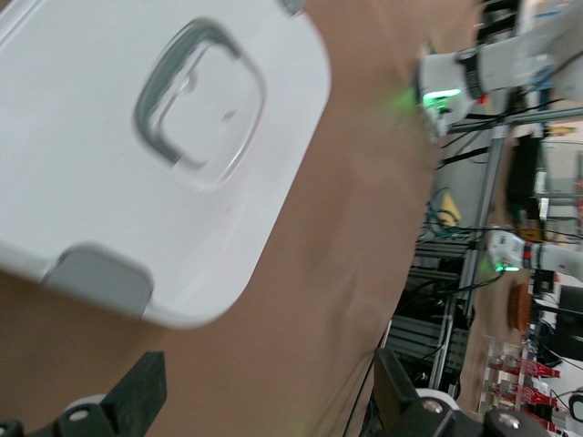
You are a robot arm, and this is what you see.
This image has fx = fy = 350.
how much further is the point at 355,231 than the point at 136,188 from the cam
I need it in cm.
48.5
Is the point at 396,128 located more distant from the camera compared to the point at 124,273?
yes
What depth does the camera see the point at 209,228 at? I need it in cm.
28.9
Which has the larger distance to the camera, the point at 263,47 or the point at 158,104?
point at 263,47
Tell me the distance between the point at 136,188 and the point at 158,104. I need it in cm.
6.4
